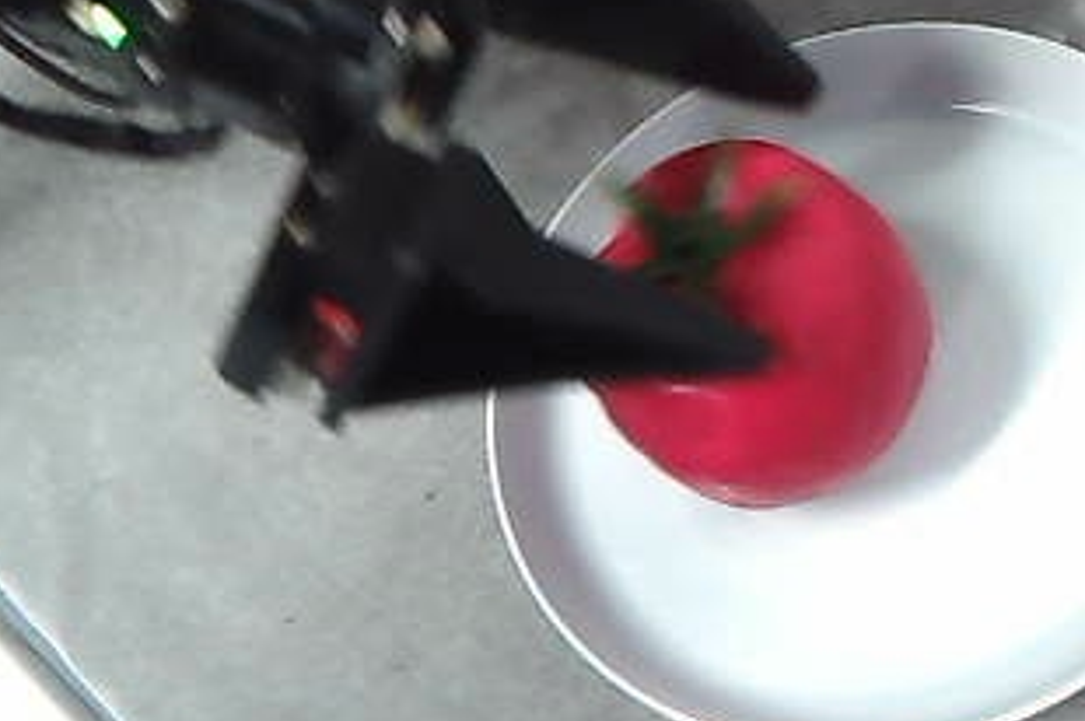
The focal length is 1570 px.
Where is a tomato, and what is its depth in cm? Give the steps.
Position in the image: (817, 341)
Opposite edges: (751, 506), (780, 147)
Span in pixels = √((780 − 751)² + (506 − 147)²) = 360 px
Real span ≈ 7.8 cm
Depth = focal length × real span / span in pixels = 1570 × 7.8 / 360 = 34.0 cm
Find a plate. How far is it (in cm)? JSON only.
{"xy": [1083, 463], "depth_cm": 35.3}
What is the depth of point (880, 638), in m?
0.355
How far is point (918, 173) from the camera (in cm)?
39.7
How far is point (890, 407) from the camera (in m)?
0.340
